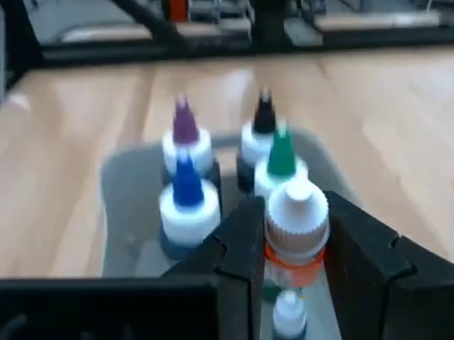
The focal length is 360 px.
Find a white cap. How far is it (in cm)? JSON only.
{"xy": [288, 312], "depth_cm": 17.7}
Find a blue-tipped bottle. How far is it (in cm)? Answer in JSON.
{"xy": [188, 201], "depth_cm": 15.8}
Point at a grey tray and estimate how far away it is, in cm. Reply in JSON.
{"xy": [135, 258], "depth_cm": 24.1}
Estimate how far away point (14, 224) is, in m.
0.28
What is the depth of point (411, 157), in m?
0.35
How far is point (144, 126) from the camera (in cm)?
39.1
